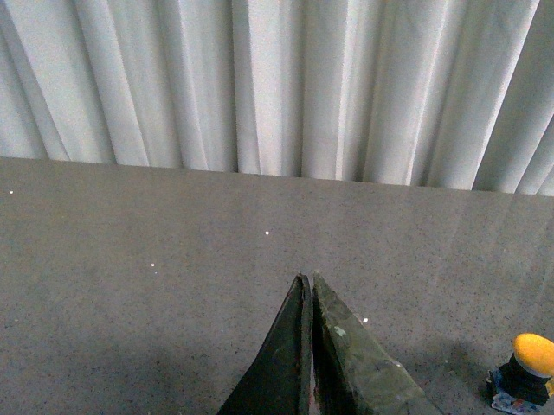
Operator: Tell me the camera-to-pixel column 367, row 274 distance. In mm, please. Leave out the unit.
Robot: 463
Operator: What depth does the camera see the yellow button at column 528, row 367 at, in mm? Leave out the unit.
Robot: 270
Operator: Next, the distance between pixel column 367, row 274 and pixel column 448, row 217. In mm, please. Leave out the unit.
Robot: 231
